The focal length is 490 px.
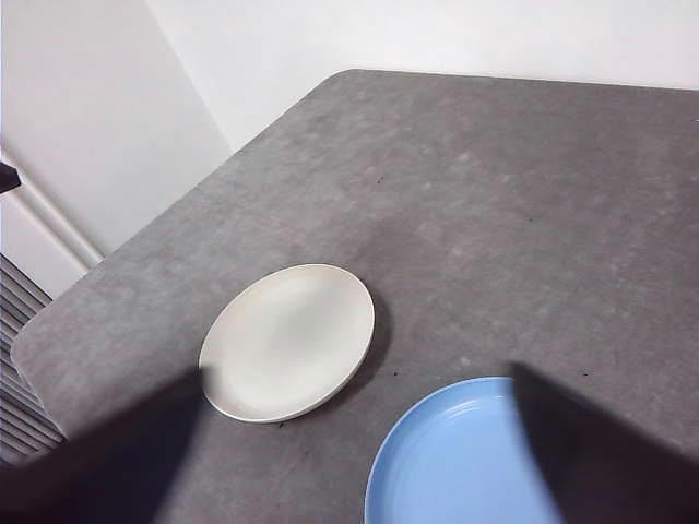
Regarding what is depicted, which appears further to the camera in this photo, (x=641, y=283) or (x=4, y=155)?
(x=4, y=155)

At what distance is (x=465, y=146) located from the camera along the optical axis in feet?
2.267

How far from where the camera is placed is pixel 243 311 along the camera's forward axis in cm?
58.4

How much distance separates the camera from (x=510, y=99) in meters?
0.732

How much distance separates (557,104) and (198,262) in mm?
554

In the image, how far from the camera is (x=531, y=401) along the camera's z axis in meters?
0.110

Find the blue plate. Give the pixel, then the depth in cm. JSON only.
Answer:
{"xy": [470, 464], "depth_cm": 39.2}

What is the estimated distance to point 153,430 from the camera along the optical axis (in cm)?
9.7

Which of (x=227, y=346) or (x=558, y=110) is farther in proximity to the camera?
(x=558, y=110)

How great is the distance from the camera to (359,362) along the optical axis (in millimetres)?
480

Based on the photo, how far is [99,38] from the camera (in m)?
1.210

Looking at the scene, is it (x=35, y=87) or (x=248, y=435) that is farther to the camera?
(x=35, y=87)

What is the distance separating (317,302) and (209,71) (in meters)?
1.013

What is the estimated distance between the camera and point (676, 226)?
0.490 m

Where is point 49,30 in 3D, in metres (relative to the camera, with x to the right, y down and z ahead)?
(-0.704, -0.527, 1.122)

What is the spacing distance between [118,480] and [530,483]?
35.6 cm

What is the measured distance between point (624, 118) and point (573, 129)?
0.195ft

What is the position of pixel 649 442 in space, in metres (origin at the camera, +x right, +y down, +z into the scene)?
(0.048, 0.030, 0.081)

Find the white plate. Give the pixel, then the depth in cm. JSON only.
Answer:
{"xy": [289, 342], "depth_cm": 54.9}
